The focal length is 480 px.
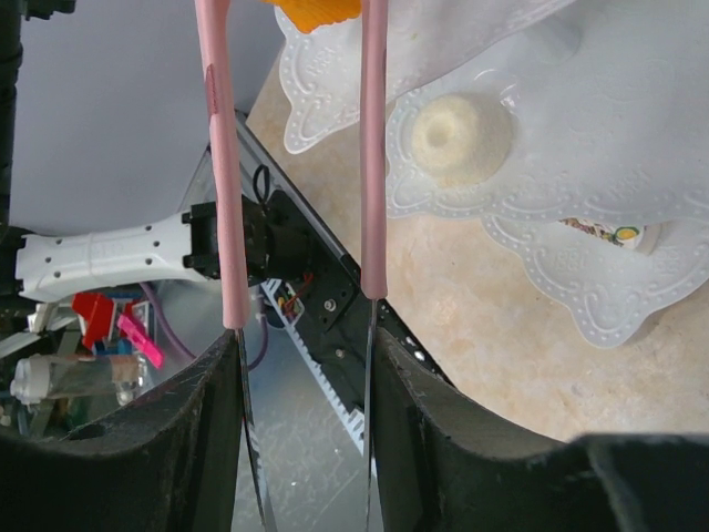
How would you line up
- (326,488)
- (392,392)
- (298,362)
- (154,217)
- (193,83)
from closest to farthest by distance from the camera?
(392,392)
(326,488)
(298,362)
(193,83)
(154,217)

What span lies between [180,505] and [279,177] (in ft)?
1.934

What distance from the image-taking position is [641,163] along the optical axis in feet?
0.746

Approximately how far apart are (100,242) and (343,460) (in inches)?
13.48

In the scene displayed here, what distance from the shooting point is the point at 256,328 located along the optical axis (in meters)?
0.637

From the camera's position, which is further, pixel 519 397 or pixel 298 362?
pixel 298 362

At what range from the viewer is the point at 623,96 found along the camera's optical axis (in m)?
0.236

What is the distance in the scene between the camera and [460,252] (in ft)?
1.450

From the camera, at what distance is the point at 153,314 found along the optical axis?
2.757 ft

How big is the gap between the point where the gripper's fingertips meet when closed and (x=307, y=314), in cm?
42.2

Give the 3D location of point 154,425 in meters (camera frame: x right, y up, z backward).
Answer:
(-0.031, -0.025, -0.073)

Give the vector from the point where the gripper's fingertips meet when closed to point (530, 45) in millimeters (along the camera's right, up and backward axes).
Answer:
(108, 140, -116)

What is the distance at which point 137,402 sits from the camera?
0.281 ft

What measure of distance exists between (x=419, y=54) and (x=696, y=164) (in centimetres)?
13.5

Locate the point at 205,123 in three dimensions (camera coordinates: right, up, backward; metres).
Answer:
(-0.233, 0.222, -0.734)

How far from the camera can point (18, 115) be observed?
0.582m

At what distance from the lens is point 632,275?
13.40 inches

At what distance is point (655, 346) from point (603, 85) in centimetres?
18.8

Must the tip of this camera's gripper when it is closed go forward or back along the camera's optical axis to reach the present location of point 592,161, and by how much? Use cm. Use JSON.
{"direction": "forward", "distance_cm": 9.6}

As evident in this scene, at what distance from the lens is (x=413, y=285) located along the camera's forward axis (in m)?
0.474

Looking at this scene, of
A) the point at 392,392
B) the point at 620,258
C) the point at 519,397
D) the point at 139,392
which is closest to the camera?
the point at 392,392

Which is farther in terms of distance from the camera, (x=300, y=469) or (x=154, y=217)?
(x=154, y=217)

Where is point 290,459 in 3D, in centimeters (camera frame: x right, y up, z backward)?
(-7.7, -23.0, -56.4)

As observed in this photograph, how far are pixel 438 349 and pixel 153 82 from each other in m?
0.526

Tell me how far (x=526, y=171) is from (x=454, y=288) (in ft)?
0.619

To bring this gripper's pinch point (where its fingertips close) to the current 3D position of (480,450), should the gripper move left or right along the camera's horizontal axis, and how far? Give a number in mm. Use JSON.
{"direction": "right", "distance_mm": 30}

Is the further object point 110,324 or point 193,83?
point 110,324
